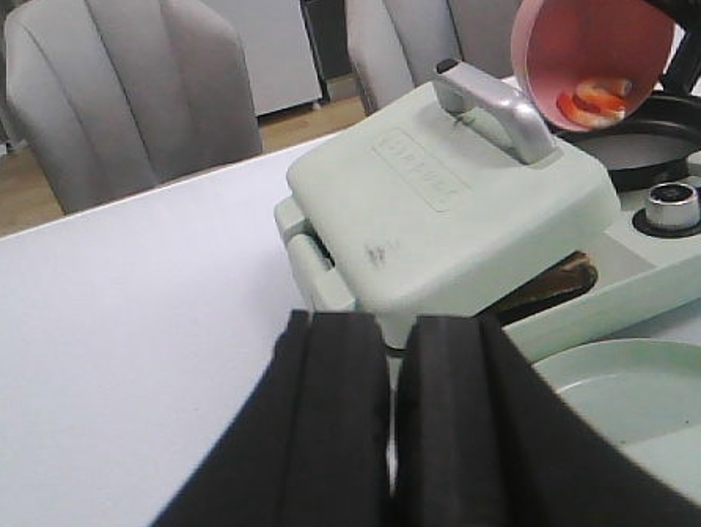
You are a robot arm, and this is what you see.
Seen from the camera, the spot at pixel (340, 524) lies at a depth of 2.9 inches.
The distance between the lens and the spot at pixel (286, 276) is 26.8 inches.
Weighing the spot at pixel (123, 419) against the spot at pixel (359, 493) for camera distance, the nearer is the spot at pixel (359, 493).
From where the picture was taken, the spot at pixel (665, 381) is about 17.9 inches away.
Ranking the spot at pixel (382, 195) and the spot at pixel (214, 184) by depth, the farther comes out as the spot at pixel (214, 184).
